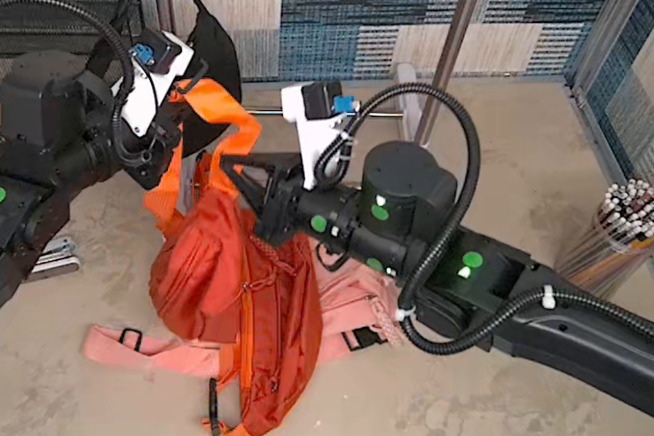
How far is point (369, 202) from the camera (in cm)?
52.5
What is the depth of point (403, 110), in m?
1.14
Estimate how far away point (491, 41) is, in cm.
120.4
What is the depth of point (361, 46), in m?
1.21
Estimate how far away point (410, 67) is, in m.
1.20
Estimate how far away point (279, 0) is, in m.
1.13
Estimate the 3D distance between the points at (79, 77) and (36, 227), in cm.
12.1
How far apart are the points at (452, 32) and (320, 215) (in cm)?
42.9
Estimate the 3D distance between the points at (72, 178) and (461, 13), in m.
0.56
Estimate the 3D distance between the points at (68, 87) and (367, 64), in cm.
81.9
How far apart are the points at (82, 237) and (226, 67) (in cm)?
34.6
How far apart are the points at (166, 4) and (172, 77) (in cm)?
29.8
